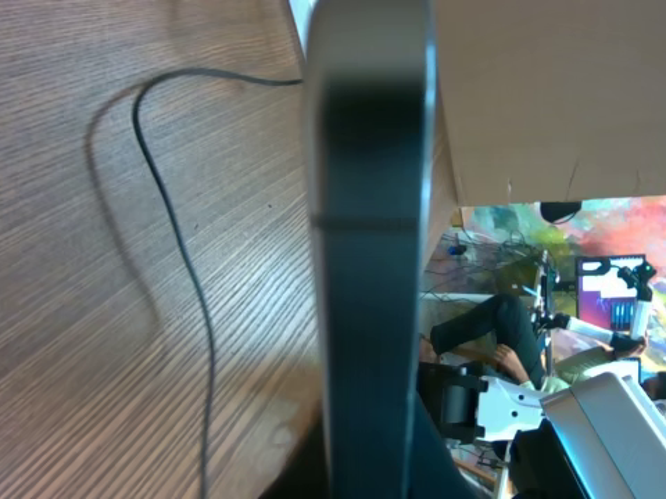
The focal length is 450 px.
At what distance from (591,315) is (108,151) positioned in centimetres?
252.8

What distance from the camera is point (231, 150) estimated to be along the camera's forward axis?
38.9cm

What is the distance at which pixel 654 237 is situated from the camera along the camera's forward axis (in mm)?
2174

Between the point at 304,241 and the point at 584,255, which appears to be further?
the point at 584,255

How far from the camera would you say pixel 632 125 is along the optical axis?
72.7 centimetres

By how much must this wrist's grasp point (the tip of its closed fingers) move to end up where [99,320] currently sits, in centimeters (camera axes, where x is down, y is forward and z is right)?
(1.1, 20.3, -15.5)

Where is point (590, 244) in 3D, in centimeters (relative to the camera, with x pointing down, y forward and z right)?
(-2.6, 230.0, 138.9)

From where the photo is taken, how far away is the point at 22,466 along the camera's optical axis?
264 millimetres

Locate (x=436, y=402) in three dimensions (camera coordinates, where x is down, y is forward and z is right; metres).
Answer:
(0.166, 0.477, 0.112)

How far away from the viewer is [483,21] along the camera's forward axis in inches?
28.98

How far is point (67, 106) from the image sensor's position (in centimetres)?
27.9

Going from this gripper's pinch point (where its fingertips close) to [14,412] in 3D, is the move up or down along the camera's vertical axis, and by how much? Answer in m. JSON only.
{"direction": "down", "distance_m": 0.055}

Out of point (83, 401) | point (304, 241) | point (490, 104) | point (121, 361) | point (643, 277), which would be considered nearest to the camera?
point (83, 401)

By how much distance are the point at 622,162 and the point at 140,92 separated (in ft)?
2.607

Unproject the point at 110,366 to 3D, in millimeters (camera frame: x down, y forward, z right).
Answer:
(76, 304, -143)

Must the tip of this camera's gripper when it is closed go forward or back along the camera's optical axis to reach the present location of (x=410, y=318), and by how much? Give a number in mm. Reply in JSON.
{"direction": "back", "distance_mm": 46}

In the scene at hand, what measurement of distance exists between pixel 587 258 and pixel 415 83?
101.58 inches

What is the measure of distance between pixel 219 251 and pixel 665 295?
267.2cm

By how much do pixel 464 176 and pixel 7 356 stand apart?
830 mm

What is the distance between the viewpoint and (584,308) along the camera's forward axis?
228.4 centimetres

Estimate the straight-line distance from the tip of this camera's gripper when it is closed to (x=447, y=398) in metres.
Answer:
0.414

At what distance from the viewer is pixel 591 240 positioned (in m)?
2.292

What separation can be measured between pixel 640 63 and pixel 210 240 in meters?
0.724

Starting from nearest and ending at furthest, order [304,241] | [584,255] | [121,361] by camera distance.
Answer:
[121,361] < [304,241] < [584,255]

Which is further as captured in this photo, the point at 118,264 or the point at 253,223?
the point at 253,223

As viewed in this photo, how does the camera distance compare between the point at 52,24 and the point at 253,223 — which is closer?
the point at 52,24

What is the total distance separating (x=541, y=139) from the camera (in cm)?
80.9
